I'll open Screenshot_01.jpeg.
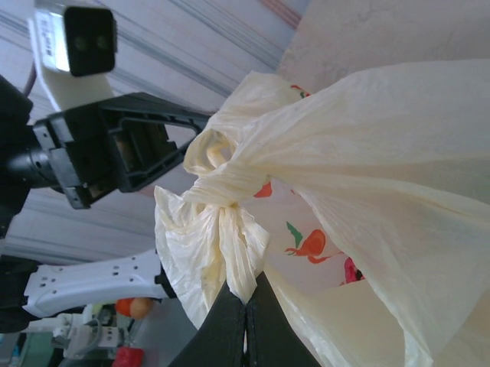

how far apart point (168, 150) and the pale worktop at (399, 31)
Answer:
38.4 centimeters
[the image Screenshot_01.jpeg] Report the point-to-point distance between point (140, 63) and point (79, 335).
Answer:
73.8 centimeters
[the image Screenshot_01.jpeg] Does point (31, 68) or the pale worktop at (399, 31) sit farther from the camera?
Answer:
point (31, 68)
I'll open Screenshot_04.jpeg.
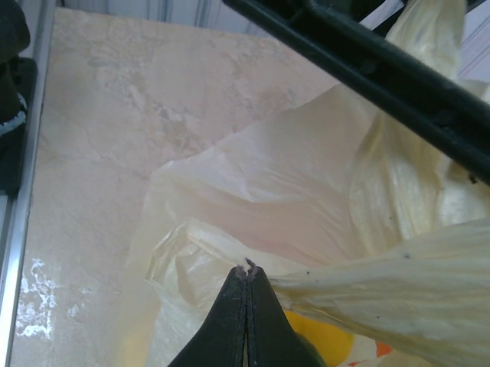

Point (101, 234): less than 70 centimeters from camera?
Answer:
yep
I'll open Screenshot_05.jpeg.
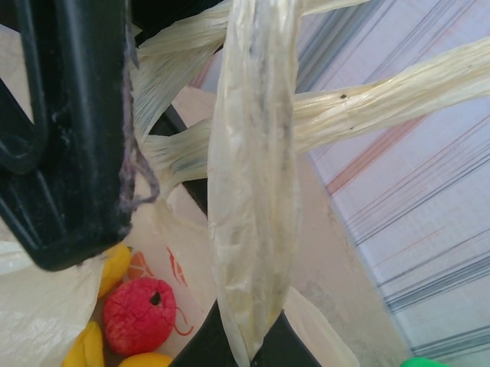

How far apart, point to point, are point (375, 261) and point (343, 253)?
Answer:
8.0 centimeters
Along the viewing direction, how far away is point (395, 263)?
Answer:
55.3 centimeters
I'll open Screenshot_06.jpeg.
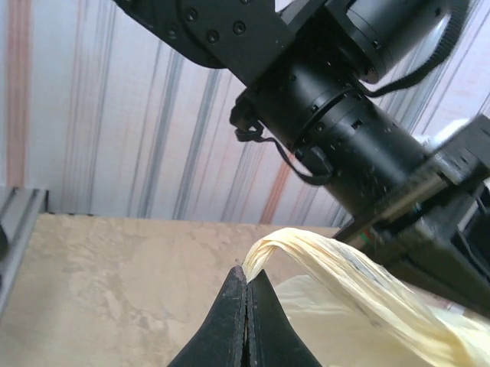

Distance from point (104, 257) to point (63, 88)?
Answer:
27.9 centimeters
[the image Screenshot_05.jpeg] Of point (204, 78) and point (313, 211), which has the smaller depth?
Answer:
point (313, 211)
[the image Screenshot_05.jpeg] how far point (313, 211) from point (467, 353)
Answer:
31.4 centimeters
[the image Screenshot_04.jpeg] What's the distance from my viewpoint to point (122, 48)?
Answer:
45.9 centimeters
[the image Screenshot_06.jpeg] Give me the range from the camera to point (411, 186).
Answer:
13.6 centimeters
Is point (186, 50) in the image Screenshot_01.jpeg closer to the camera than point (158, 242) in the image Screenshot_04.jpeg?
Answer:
nope
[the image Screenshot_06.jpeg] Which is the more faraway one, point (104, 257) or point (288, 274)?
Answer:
point (288, 274)
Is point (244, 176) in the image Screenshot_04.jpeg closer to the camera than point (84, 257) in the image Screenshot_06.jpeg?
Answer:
yep
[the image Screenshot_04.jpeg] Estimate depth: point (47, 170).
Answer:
31.6 centimeters
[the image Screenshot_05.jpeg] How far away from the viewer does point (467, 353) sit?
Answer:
45.2 centimeters
